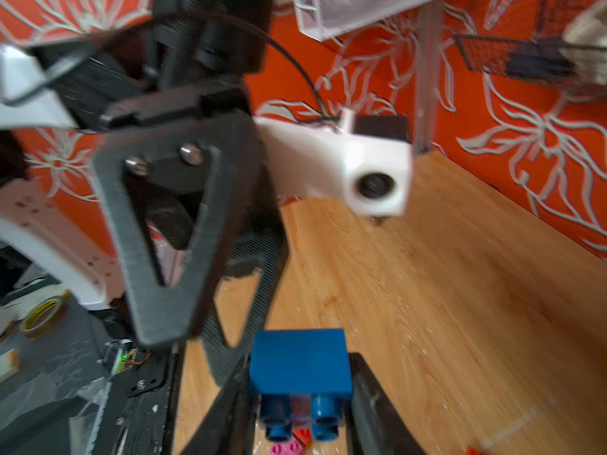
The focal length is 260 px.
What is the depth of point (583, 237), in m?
0.44
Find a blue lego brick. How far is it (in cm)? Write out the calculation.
Position in the image: (299, 361)
Endpoints: (250, 364), (349, 364)
Apparent size = 349 - 250 = 99 px
True size: about 3.1 cm
Distance = focal length * true size / apparent size = 260 * 3.1 / 99 = 8.1 cm
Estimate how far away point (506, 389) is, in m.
0.32
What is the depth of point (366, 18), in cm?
48.0
